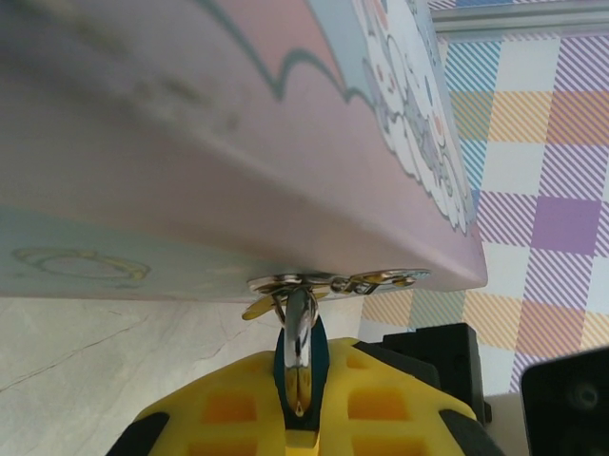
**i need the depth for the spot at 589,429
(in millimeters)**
Roughly 116 mm.

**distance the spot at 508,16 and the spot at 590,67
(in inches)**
Just about 6.1 in.

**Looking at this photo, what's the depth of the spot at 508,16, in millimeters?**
About 618 mm.

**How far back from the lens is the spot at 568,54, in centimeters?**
Its depth is about 61.0 cm.

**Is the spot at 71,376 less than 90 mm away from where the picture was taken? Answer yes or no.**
no

